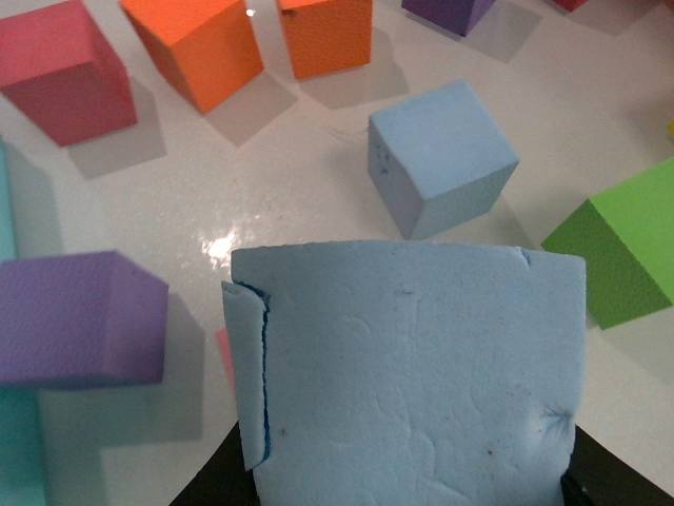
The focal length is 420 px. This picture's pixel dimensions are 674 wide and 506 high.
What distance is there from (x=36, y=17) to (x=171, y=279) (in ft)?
0.615

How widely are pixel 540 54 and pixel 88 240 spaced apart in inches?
14.08

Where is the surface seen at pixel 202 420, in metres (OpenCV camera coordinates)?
(-0.076, 0.091, 0.236)

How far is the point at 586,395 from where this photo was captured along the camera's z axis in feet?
0.766

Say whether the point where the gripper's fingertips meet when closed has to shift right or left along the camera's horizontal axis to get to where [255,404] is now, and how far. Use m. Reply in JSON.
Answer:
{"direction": "left", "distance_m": 0.022}

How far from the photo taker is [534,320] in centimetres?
6.5

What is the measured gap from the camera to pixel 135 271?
8.64 inches

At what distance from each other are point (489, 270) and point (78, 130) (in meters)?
0.323

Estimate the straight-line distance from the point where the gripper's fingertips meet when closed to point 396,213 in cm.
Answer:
16.9

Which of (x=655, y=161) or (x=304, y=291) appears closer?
(x=304, y=291)

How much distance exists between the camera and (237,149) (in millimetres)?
301

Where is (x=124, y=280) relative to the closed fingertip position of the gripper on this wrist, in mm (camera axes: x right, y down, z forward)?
(-114, -11, 106)

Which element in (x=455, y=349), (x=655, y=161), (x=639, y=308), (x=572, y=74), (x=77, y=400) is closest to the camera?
(x=455, y=349)

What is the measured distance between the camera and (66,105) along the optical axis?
0.899ft

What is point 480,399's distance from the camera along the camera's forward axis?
0.064 meters

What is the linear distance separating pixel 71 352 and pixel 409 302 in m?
0.182

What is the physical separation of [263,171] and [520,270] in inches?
9.85

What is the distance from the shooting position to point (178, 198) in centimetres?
28.9

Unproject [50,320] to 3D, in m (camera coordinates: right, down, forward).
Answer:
(-0.132, 0.028, 0.192)

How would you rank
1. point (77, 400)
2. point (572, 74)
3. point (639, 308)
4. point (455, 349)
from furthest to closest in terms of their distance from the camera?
point (572, 74), point (77, 400), point (639, 308), point (455, 349)

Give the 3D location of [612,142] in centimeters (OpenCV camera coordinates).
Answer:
(19.3, -8.1, 29.1)

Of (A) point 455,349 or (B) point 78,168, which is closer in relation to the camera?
(A) point 455,349

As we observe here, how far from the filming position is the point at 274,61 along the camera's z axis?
12.89 inches

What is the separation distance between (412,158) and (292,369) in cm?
17.2

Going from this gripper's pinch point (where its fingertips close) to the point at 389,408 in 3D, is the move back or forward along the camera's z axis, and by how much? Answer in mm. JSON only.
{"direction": "back", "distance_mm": 39}

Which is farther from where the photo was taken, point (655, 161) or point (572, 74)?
point (572, 74)

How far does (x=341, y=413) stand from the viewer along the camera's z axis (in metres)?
0.063
